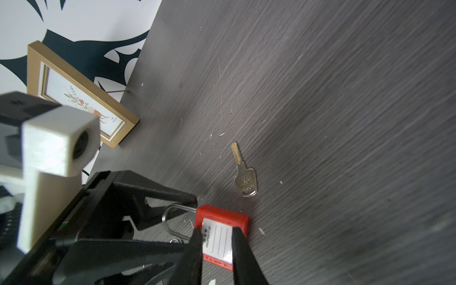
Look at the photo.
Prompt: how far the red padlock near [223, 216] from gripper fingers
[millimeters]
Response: About 45 mm.

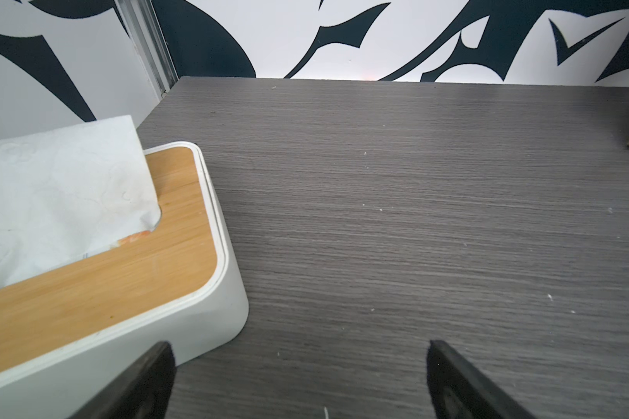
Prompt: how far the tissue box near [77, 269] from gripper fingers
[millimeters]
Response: About 119 mm.

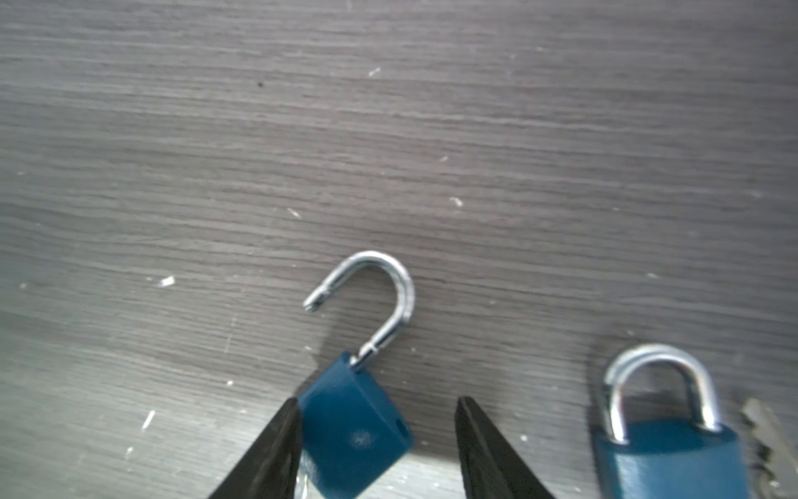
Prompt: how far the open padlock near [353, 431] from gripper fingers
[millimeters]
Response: About 11 mm.

